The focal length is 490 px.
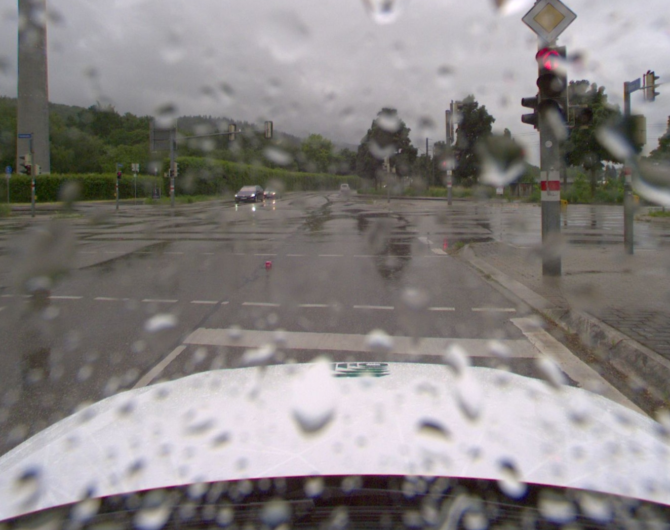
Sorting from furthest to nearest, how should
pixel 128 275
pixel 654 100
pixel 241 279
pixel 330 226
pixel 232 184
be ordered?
pixel 232 184
pixel 654 100
pixel 330 226
pixel 128 275
pixel 241 279

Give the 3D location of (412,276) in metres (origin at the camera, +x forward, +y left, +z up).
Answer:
(7.74, -1.20, -0.15)

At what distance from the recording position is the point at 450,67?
7.63 metres

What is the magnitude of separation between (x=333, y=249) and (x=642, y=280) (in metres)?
5.96

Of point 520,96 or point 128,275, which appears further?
point 128,275

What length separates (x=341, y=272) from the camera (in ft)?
27.7

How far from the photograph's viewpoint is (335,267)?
8.67 m

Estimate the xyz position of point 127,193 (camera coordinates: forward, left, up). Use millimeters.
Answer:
(53211, 22578, 7763)

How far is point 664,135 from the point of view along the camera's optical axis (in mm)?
49644

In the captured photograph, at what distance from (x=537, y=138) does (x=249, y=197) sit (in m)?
35.9

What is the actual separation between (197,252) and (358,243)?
12.2 feet

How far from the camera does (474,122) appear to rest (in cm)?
4251

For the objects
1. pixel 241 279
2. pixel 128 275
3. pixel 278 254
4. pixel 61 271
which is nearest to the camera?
pixel 241 279

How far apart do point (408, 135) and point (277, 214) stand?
33.8 m

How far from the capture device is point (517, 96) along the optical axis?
24.7 feet

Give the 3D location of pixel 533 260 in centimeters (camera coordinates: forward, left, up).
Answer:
(893, -357, 11)

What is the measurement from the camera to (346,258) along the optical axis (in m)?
9.67

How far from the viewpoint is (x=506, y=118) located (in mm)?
7604

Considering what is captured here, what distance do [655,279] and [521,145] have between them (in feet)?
8.67

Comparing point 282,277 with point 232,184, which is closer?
point 282,277

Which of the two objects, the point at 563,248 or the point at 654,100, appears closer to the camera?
the point at 563,248

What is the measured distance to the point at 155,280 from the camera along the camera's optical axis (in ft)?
25.7

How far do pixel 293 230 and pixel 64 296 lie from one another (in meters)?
9.08
